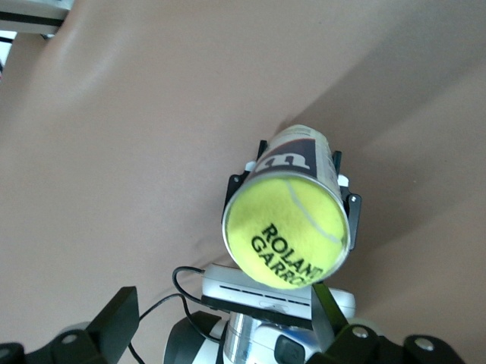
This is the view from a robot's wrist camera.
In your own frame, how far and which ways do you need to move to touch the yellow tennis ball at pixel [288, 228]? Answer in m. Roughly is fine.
right by 0.03 m; up by 0.04 m; back by 0.02 m

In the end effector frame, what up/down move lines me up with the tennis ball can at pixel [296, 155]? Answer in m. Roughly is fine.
up by 0.07 m

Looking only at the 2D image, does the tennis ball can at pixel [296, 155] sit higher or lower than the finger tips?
higher

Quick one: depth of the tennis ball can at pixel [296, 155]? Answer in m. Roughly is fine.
0.17 m

